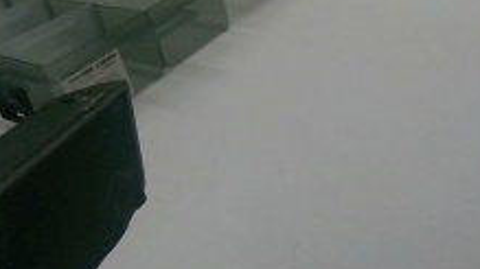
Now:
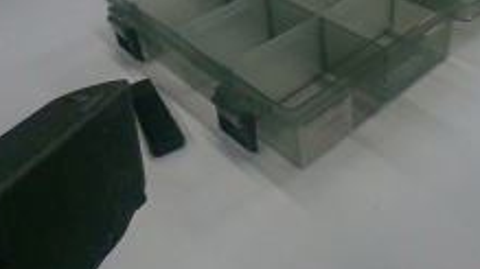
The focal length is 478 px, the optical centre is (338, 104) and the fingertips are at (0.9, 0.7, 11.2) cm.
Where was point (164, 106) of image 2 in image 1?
out of view
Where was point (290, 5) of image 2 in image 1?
[67, 3]
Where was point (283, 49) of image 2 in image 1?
[60, 34]
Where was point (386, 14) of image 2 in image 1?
out of view
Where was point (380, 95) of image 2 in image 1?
[160, 62]
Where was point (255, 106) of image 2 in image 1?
[22, 77]
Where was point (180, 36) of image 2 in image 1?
out of view
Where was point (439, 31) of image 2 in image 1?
[208, 0]
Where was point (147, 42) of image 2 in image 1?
out of view
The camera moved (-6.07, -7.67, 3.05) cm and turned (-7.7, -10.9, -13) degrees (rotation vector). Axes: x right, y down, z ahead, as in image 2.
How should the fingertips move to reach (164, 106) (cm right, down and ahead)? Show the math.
Match in image 1: out of view, so can't triangulate
Estimated depth ≈ 26.5 cm
Right of the camera = (x − centre x) × depth / focal length = (164 − 338) × 26.5 / 478 = -9.6 cm
Down from the camera = (y − centre y) × depth / focal length = (106 − 104) × 26.5 / 478 = 0.1 cm
From the fingertips = (right, down, depth) − fingertips = (-9.6, 0.1, 26.5) − (0.9, 0.7, 11.2) = (-10.5, -0.6, 15.3) cm
Would the fingertips close on that exact spot? no
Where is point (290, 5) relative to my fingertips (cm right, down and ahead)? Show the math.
Match in image 1: (67, 3)
Lens distortion: small
Without the rotation = (67, 3) rotated by (7.7, 10.9, 13) degrees = (202, -102)
Disparity in y = -102 − 5 = -107 px
Pixels from centre = -102 − 104 = -206 px
Depth = (focal length × move down − pixels from centre × move ahead) / disparity = (478 × (-7.67) − (-206) × 3.05) / (-107) = (-3666.26 − (-628.3)) / (-107) = -3037.96 / (-107) = 28.4 cm
Right of the camera = (x − centre x) × depth / focal length = (290 − 338) × 28.4 / 478 = -2.9 cm
Down from the camera = (y − centre y) × depth / focal length = (5 − 104) × 28.4 / 478 = -5.9 cm
From the fingertips = (right, down, depth) − fingertips = (-2.9, -5.9, 28.4) − (0.9, 0.7, 11.2) = (-3.8, -6.6, 17.2) cm
Would the fingertips close on that exact spot? no
